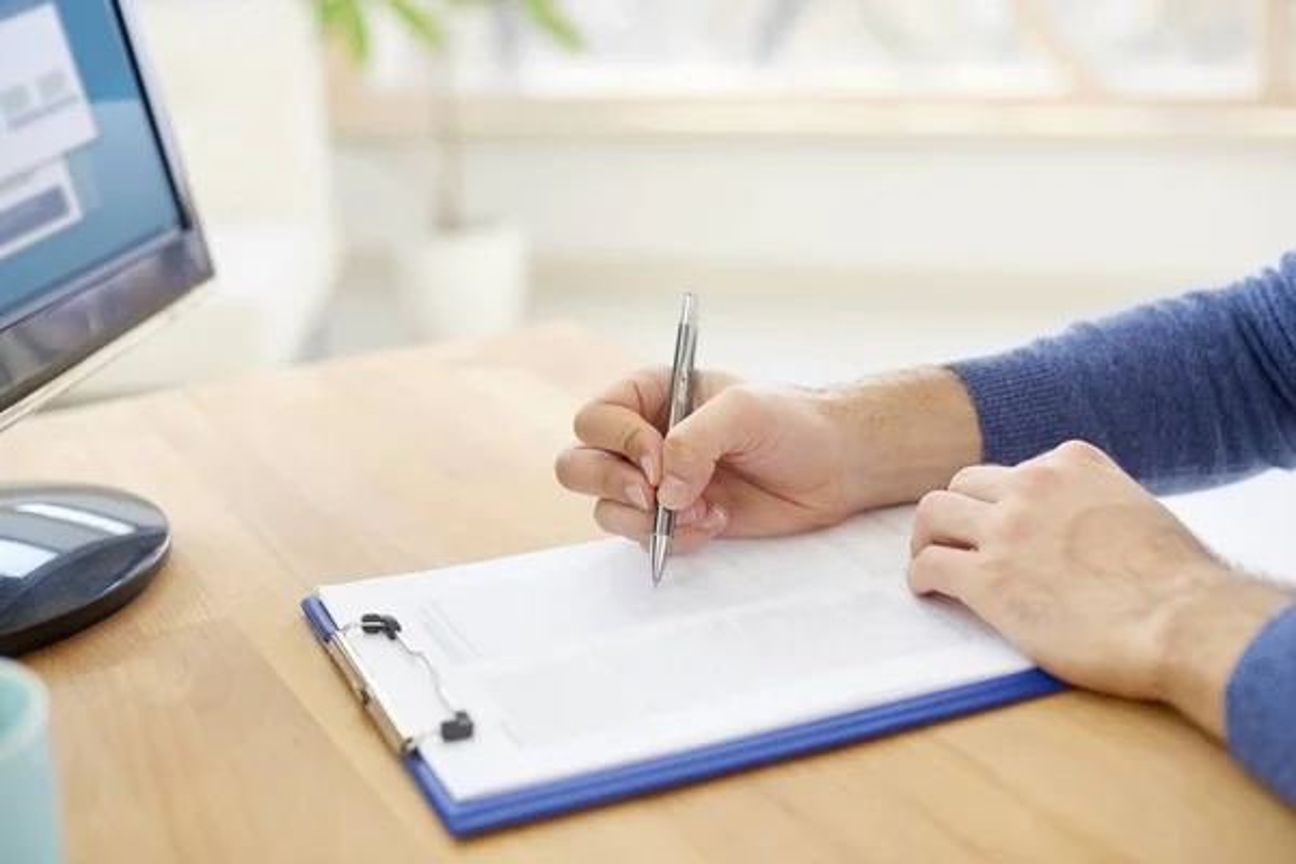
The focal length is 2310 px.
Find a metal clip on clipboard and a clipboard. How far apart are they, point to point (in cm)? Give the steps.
Metal clip on clipboard: pixel (374, 694), depth ≈ 94.3 cm
Clipboard: pixel (633, 772), depth ≈ 88.9 cm
Gap across the image ≈ 10.9 cm
Depth gap = 94.3 − 88.9 = 5.4 cm
Distance = √(gap across the image² + depth gap²) = √(10.9² + 5.4²) = 12.2 cm
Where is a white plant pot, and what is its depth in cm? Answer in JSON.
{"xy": [467, 281], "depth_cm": 304.8}
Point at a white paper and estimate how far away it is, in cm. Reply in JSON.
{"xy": [659, 646], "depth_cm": 97.8}
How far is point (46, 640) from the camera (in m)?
1.02
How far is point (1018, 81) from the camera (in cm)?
331.5
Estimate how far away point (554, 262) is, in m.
3.44
